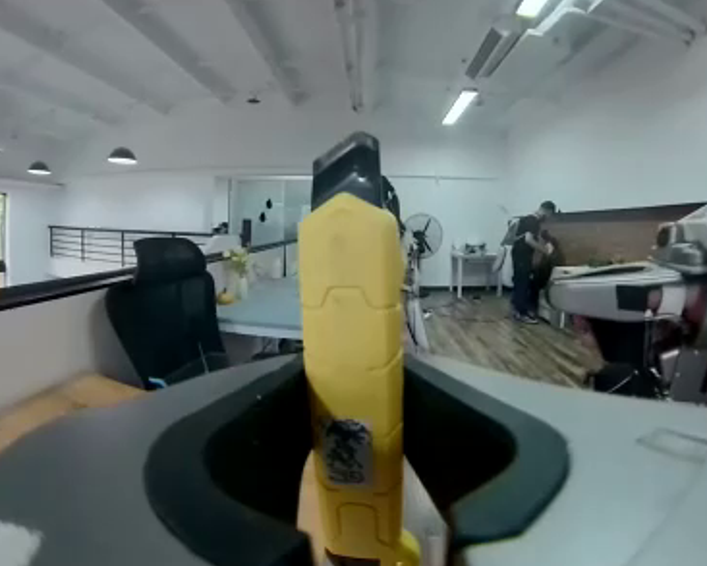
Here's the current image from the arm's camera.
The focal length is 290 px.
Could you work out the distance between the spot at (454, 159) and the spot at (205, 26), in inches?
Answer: approximately 187 in
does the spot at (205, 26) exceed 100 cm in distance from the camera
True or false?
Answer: true
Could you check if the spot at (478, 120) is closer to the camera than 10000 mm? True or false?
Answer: true
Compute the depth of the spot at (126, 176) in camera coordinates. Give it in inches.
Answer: approximately 210 in
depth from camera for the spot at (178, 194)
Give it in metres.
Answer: approximately 5.40 m
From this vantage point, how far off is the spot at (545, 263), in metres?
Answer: approximately 3.75 m
